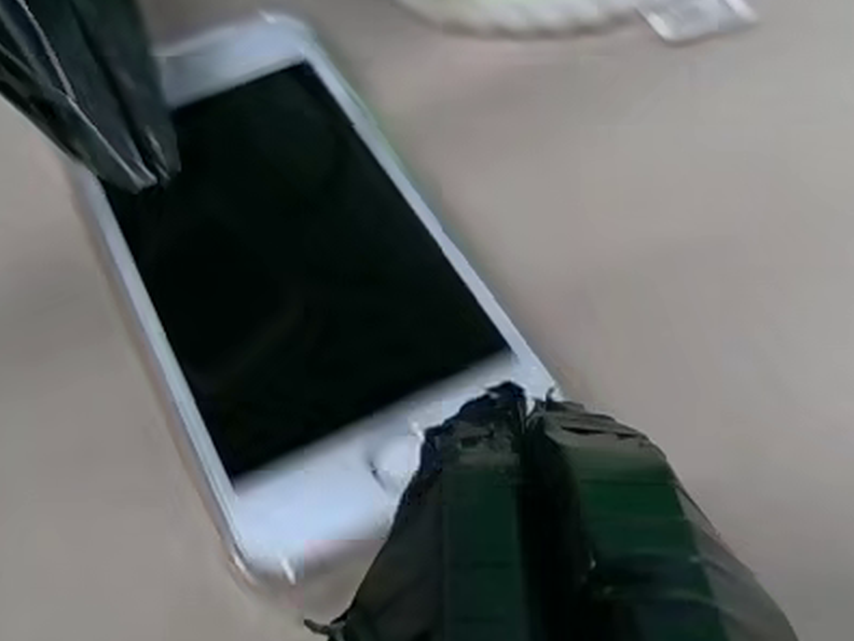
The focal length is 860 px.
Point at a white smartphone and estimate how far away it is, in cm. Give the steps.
Location: (315, 322)
Opposite edges: (155, 378), (421, 194)
Span in the image = sqrt((421 - 155)^2 + (378 - 194)^2) = 323 px
True span ≈ 6.1 cm
Distance from the camera = focal length * true span / span in the image = 860 * 6.1 / 323 = 16.2 cm
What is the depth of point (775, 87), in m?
0.182
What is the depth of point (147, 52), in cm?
15.4
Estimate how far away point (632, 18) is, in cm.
19.1
